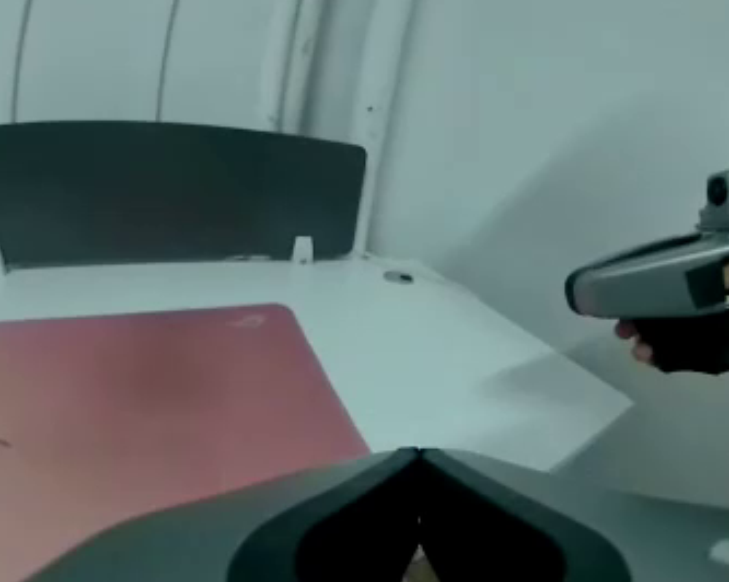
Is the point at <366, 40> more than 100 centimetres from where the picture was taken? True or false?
False.
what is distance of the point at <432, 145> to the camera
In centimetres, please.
Approximately 78.0 centimetres.
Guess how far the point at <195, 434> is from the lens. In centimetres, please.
Approximately 26.6 centimetres.
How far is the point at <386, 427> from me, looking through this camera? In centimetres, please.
Approximately 30.7 centimetres.
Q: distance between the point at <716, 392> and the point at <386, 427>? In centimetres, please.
Approximately 49.0 centimetres.
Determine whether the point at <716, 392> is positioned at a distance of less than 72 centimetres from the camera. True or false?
True.
